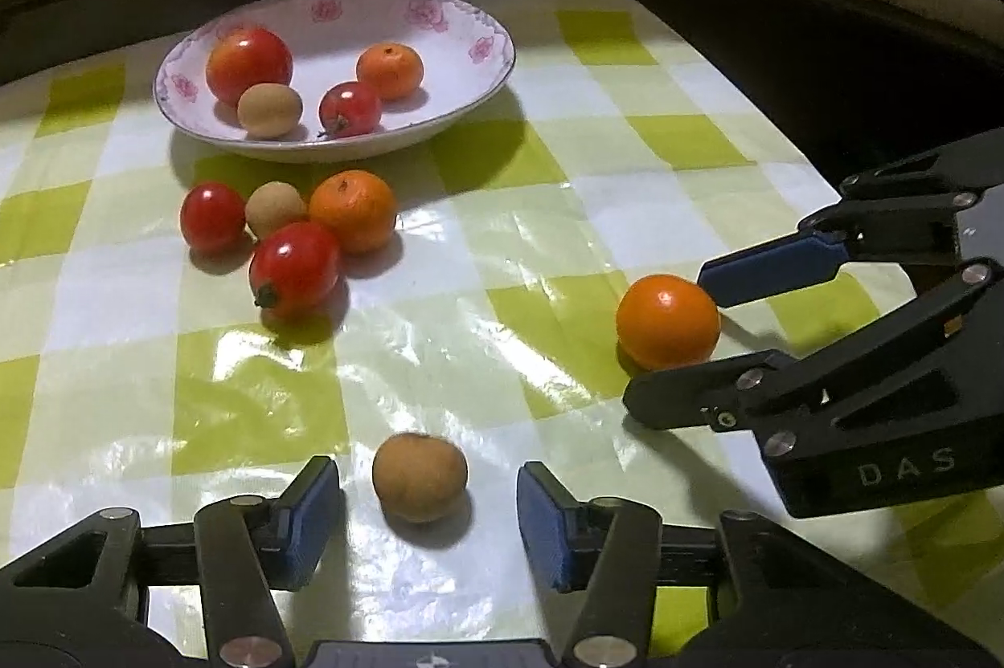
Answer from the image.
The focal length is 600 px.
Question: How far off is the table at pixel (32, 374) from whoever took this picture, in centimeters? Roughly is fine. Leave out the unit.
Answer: 19

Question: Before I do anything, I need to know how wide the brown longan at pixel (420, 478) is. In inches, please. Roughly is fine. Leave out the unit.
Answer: 1

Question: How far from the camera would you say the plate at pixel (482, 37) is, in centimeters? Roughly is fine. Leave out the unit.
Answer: 30

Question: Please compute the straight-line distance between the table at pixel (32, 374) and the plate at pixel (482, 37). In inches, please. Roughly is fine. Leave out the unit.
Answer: 11

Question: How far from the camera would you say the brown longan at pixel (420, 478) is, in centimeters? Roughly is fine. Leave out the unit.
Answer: 15

